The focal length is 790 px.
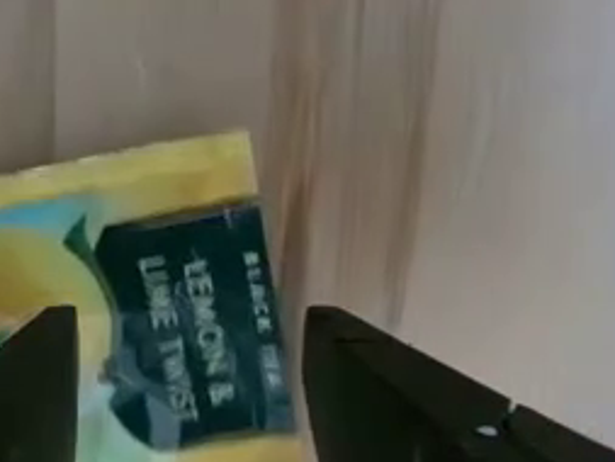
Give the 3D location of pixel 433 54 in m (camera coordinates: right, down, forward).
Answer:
(0.019, -0.027, 0.128)

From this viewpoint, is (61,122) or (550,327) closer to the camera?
(61,122)

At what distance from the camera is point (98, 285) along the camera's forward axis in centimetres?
12.4

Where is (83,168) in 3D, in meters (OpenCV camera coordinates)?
(-0.035, -0.010, 0.120)

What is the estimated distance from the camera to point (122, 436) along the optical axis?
134 mm

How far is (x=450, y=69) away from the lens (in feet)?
0.42

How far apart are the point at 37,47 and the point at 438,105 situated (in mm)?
63

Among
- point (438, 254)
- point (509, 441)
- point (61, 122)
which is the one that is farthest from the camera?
point (438, 254)

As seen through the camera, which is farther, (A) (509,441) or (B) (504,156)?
(B) (504,156)

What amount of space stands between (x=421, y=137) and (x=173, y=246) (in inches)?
1.69

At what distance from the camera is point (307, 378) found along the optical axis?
0.352 feet

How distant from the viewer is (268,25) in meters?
0.12

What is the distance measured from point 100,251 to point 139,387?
2.5 cm

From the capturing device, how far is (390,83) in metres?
0.13

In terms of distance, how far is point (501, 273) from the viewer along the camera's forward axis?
5.64 inches

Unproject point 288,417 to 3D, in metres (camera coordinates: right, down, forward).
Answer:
(-0.004, 0.032, 0.139)

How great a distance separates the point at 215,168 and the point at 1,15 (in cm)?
4.0

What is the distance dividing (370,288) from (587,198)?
0.123 feet

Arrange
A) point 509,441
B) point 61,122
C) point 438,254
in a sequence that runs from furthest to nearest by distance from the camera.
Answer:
point 438,254, point 61,122, point 509,441

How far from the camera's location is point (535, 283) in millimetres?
145

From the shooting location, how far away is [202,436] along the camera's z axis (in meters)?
0.14
